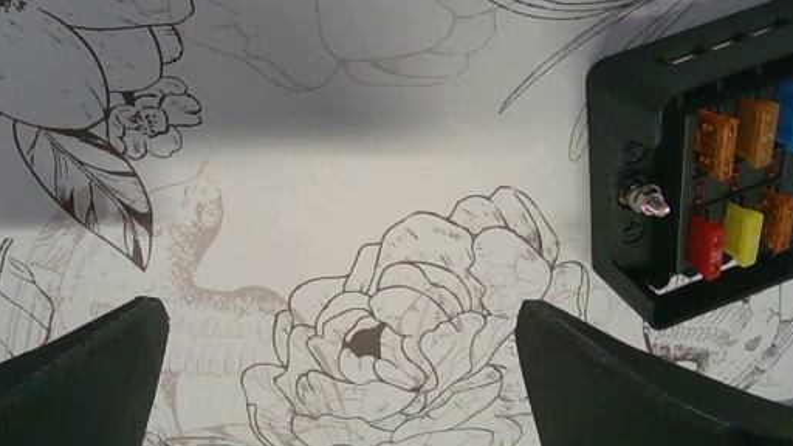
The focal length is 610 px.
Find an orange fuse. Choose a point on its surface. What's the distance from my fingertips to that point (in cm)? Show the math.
Where the fingertips would meet: pixel (320, 310), depth ≈ 15.0 cm
Orange fuse: pixel (719, 127), depth ≈ 16.3 cm
Forward = object depth − fingertip depth = 16.3 − 15.0 = 1.3 cm
Right of the fingertips ≈ 10.8 cm
Down from the fingertips ≈ -4.8 cm
Total distance = √(forward² + right² + down²) = √(1.3² + 10.8² + (-4.8)²) = 11.9 cm
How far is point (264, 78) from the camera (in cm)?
15.9
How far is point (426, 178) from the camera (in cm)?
18.6
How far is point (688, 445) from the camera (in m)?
0.075
